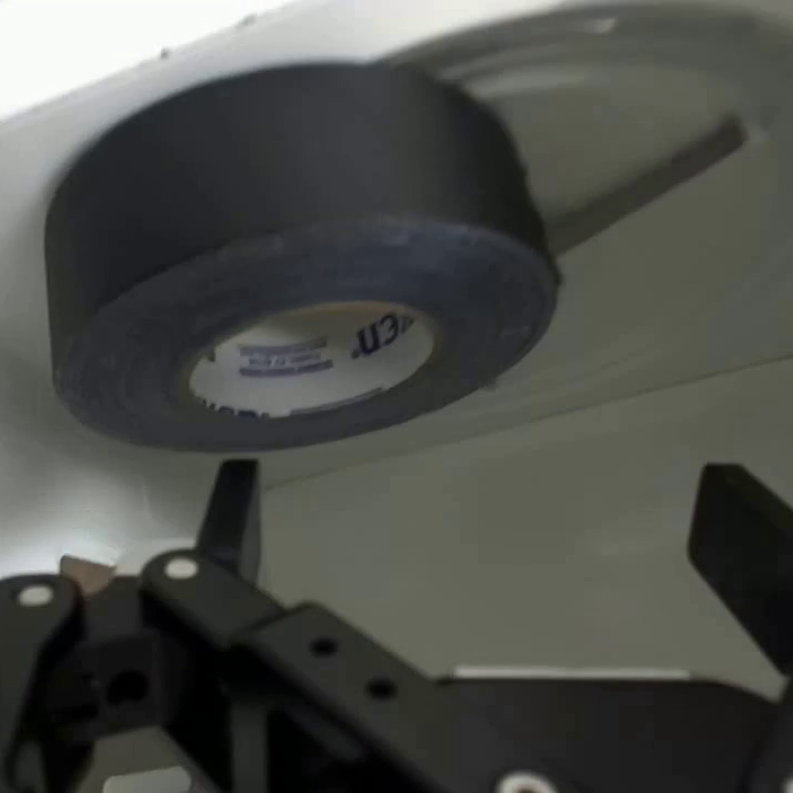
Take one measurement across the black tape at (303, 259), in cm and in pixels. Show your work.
Actual span: about 13.8 cm
Edges: (48, 304), (536, 208)
Span in the image = sqrt((536 - 48)^2 + (304 - 208)^2) = 497 px
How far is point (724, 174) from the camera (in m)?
0.268
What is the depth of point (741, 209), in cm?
29.0
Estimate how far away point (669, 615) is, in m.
0.422
